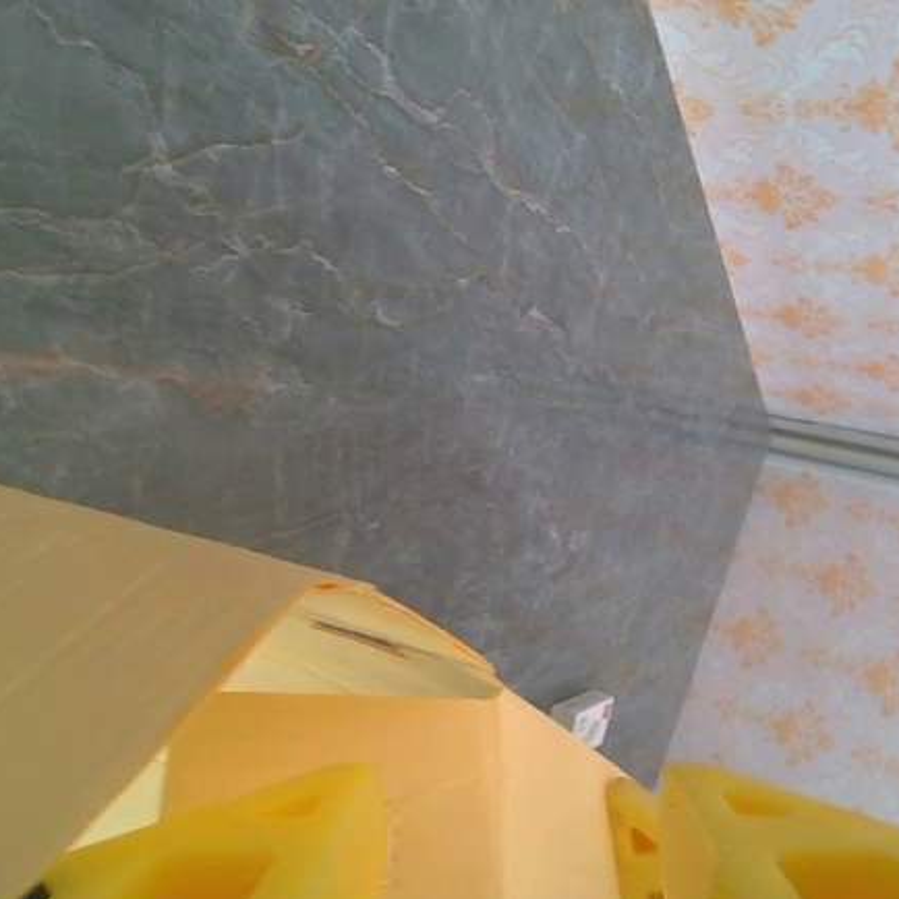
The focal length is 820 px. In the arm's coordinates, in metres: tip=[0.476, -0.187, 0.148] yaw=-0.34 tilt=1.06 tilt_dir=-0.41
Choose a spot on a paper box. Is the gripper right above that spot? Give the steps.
Paper box: pixel (438, 808)
Going straight down, the gripper lands at: (301, 703)
Error right in the image: about 0.003 m
Error up in the image: about -0.013 m
Image right, in the arm's axes = (cos(yaw), sin(yaw)) = (cos(-0.34), sin(-0.34)) = (0.943, -0.333)
Image up, in the arm's axes = (-sin(yaw), cos(yaw)) = (0.333, 0.943)
Move = error right * image right + error up * image up = 0.003 * (0.943, -0.333) + (-0.013) * (0.333, 0.943) = (-0.002, -0.013) m
Goal = tip + move = (0.476, -0.187) + (-0.002, -0.013) = (0.474, -0.200) m
Length of the move = sqrt((-0.002)^2 + (-0.013)^2) = 0.013 m
Lined up (within 0.02 m)? 0.013 < 0.02, so yes
